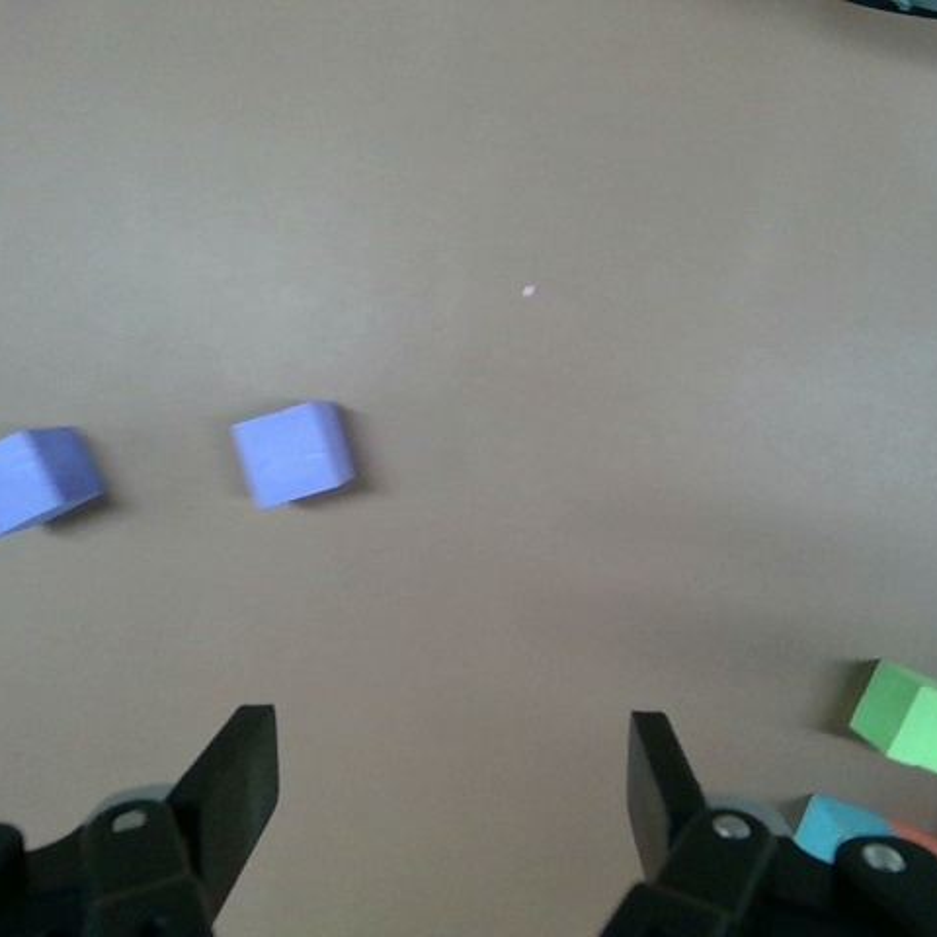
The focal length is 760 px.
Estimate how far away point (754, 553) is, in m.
0.595
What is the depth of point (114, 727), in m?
0.611
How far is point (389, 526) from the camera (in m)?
0.592
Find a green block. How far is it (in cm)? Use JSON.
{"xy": [926, 721], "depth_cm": 54.6}
